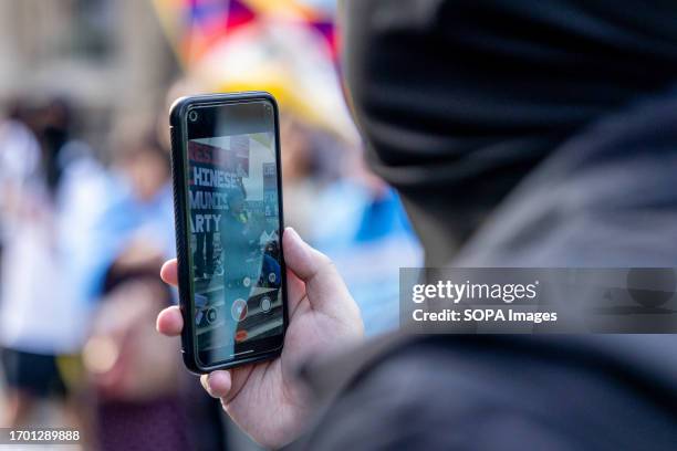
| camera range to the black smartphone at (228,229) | 87.3 centimeters |
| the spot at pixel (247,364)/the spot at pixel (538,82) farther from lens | The spot at pixel (247,364) |
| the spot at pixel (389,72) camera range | 74.4 centimeters |
